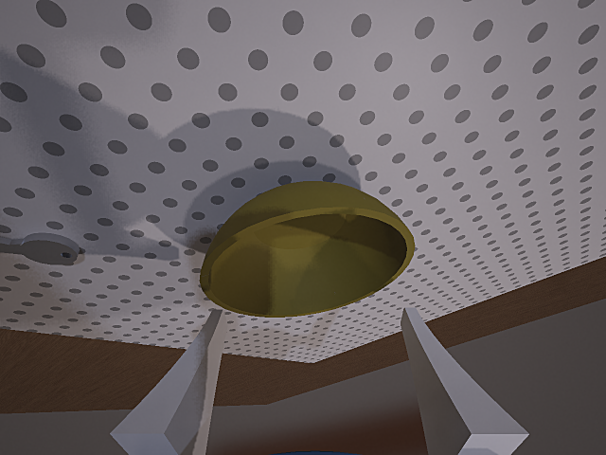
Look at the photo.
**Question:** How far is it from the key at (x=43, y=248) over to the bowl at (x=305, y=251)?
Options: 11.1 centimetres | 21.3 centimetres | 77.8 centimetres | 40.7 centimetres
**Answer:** 11.1 centimetres

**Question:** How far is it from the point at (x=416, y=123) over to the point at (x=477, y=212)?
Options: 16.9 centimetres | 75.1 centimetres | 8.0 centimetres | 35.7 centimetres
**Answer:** 8.0 centimetres

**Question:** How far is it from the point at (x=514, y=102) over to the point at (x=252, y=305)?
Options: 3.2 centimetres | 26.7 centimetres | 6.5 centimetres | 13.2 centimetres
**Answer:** 13.2 centimetres

